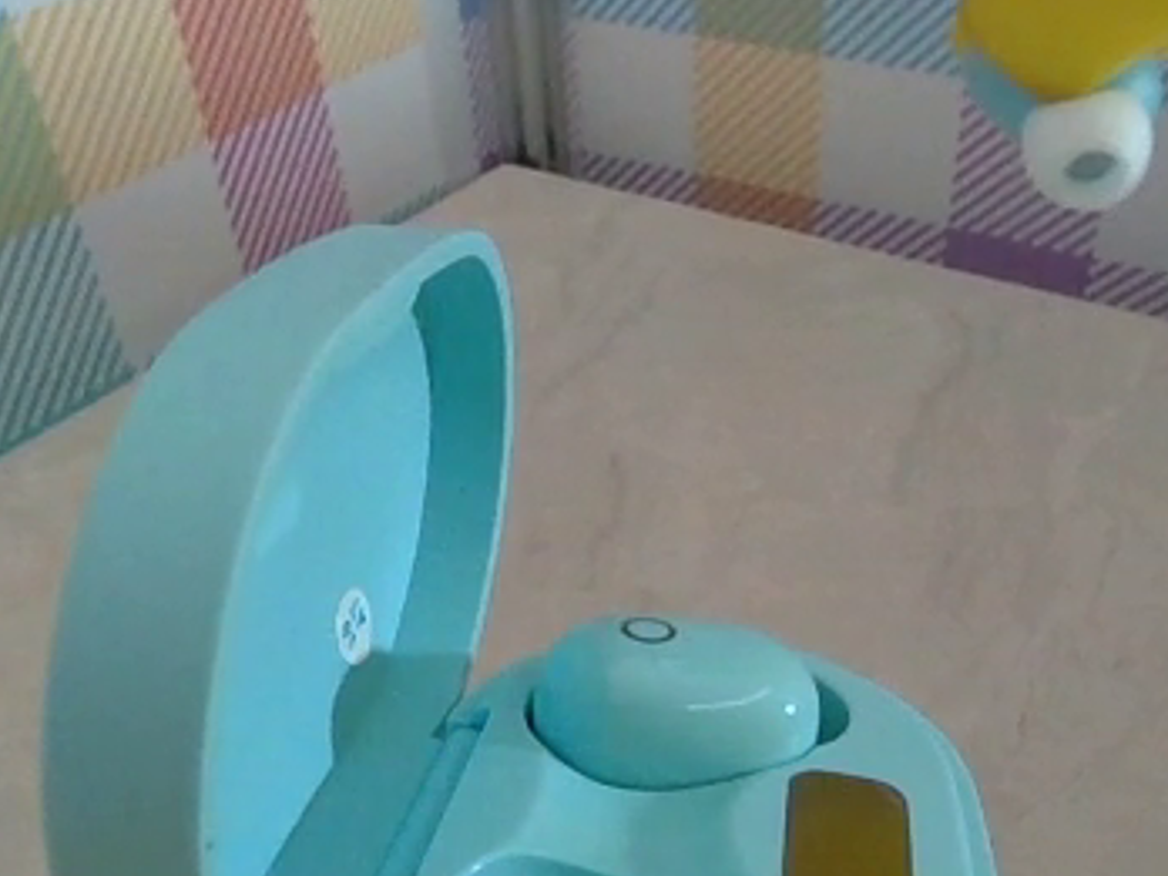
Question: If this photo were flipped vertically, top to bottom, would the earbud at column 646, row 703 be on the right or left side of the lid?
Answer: right

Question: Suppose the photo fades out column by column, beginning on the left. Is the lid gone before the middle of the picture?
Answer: yes

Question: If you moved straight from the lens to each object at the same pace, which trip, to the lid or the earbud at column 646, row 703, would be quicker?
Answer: the lid

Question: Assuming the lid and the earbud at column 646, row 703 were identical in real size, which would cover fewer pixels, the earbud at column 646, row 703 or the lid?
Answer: the earbud

